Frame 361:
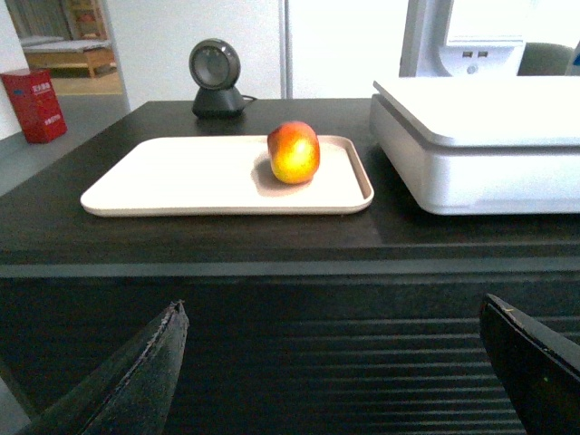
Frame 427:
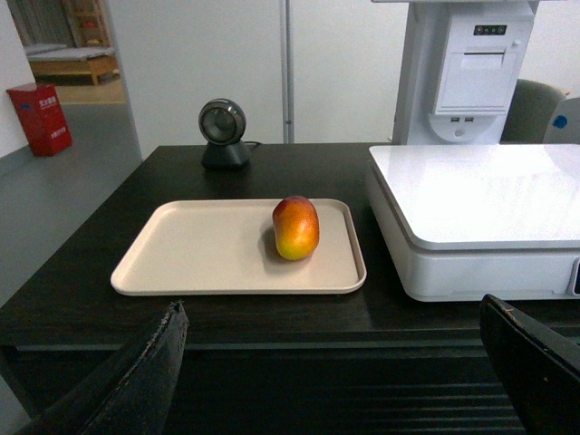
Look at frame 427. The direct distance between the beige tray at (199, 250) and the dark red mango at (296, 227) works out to 5.5 inches.
